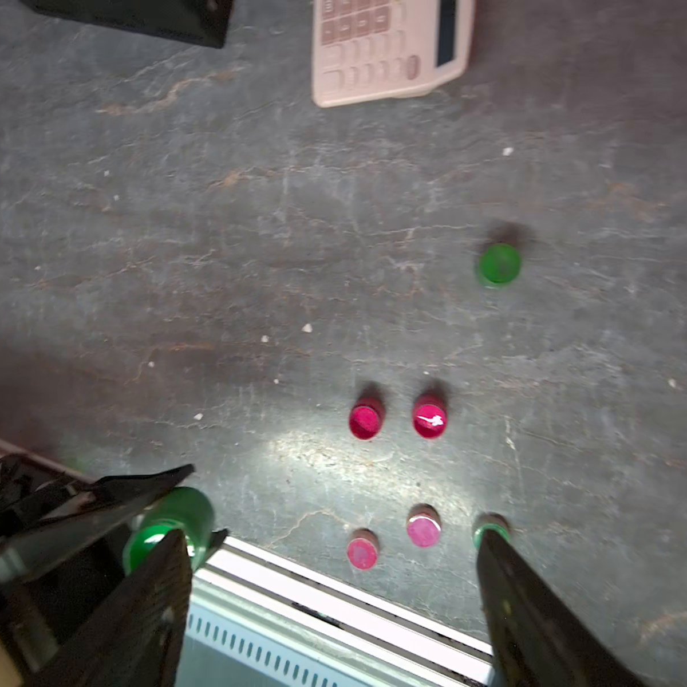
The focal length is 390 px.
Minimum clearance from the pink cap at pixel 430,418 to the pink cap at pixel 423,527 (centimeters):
7.7
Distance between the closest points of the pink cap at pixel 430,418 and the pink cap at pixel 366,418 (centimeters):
3.1
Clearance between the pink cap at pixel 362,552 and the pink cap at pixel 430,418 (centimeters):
12.1
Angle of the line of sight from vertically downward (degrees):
13
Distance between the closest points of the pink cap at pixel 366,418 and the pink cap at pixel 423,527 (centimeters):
8.4
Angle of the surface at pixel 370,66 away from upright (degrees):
79
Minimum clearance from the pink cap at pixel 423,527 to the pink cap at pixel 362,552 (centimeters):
3.6
